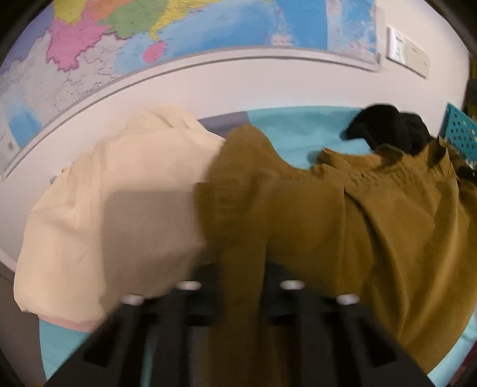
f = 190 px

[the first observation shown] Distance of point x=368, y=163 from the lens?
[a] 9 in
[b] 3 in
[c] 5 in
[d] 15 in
[a] 9 in
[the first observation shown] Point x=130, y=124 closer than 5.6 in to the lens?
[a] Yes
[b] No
[b] No
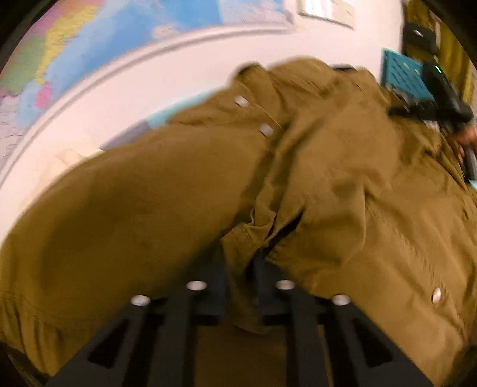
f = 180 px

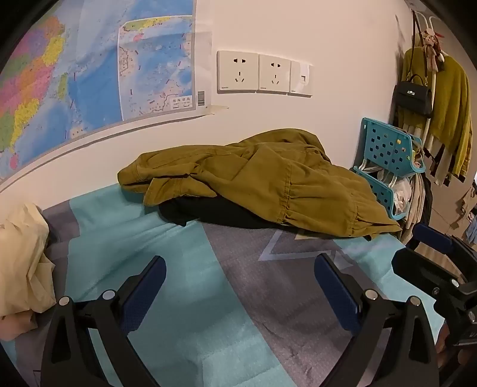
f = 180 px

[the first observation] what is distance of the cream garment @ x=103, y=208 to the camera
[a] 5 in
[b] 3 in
[a] 5 in
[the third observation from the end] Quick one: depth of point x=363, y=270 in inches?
4 in
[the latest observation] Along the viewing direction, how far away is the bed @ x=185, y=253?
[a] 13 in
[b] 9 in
[b] 9 in
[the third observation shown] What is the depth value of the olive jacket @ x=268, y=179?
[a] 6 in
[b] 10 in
[b] 10 in
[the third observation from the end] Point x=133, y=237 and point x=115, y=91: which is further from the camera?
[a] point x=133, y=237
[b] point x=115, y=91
[b] point x=115, y=91
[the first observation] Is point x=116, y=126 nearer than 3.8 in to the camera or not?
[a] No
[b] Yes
[a] No
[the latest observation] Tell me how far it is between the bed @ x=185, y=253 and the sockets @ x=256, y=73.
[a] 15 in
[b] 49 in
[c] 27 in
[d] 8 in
[a] 15 in
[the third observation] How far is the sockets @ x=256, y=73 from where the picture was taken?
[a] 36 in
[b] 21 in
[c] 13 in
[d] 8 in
[c] 13 in
